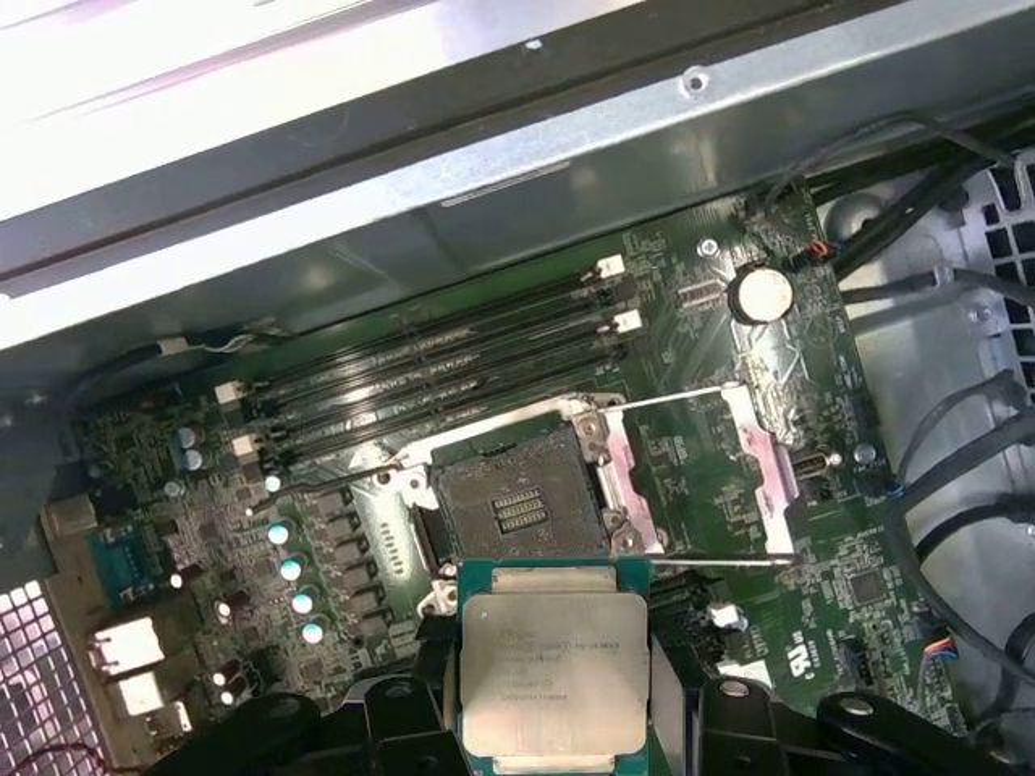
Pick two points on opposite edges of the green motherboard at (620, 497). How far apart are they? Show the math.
Actual size ≈ 28.1 cm
Edges: (197, 597), (878, 437)
Apparent size = √((878 - 197)² + (597 - 437)²) = 700 px
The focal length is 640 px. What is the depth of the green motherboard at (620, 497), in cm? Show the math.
Depth = focal length · actual size / apparent size = 640 · 28.1 / 700 = 25.7 cm
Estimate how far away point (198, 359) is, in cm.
23.9
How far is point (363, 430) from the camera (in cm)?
25.2
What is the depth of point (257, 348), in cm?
25.0
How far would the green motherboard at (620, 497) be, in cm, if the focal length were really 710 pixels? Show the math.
Depth = focal length · actual size / apparent size = 710 · 28.1 / 700 = 28.5 cm
